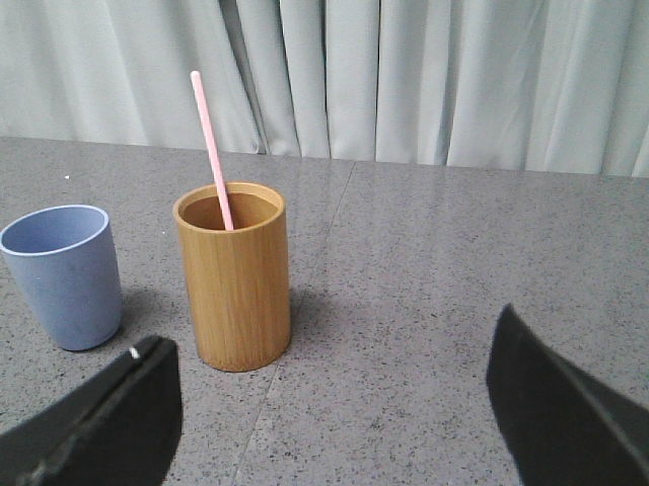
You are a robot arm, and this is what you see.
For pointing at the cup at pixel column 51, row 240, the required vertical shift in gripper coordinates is down.
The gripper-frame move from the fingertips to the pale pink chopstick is 10.0 centimeters left, 4.2 centimeters up and 29.9 centimeters forward.
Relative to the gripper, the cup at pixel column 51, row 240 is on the left.
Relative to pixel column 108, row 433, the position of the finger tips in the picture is higher.
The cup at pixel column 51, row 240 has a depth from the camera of 41.8 centimeters.
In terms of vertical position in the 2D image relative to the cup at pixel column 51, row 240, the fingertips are further down.
